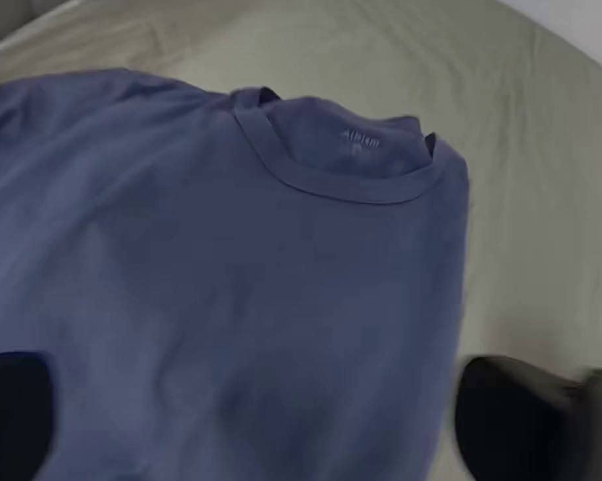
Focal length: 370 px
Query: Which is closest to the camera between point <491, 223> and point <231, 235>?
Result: point <231, 235>
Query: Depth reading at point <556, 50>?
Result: about 63.6 centimeters
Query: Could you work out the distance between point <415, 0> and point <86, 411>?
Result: about 70.7 centimeters
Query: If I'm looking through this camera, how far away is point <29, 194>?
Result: about 18.3 centimeters
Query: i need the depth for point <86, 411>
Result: about 14.4 centimeters
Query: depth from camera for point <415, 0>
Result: about 54.4 centimeters
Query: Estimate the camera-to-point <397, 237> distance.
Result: about 23.6 centimeters
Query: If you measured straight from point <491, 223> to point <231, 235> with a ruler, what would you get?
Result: about 20.7 centimeters
